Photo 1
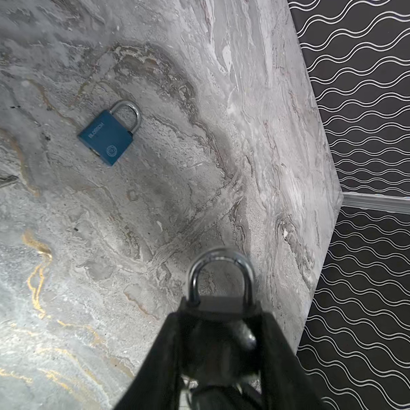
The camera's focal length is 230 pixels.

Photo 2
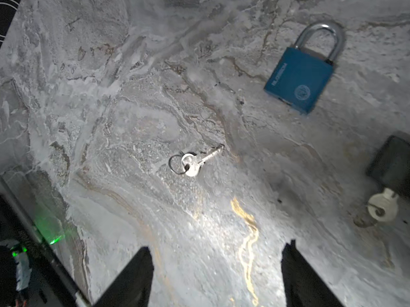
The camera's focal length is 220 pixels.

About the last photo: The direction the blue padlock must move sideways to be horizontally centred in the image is left.
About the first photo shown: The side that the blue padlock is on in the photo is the left.
